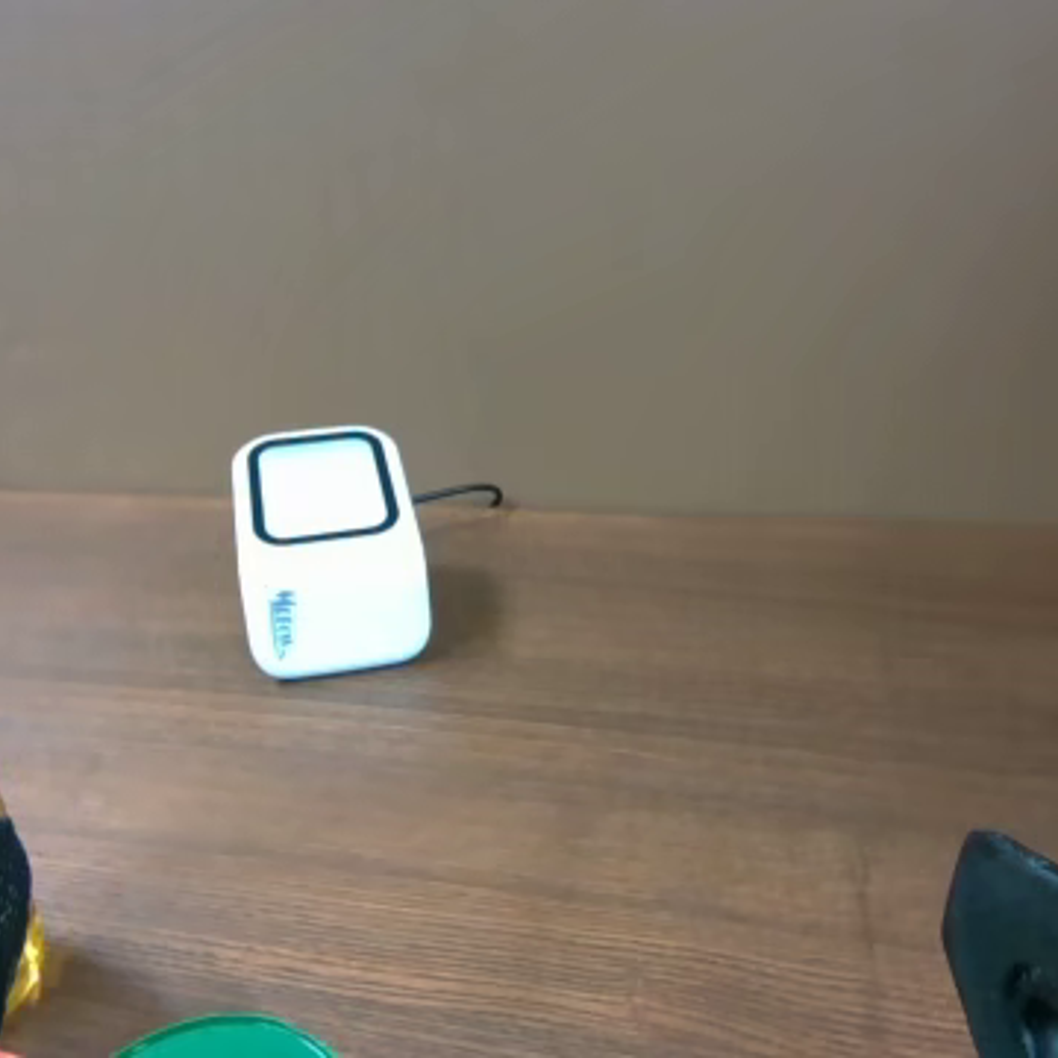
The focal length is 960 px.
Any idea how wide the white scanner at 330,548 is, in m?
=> 0.089 meters
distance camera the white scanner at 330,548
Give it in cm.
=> 46.8 centimeters
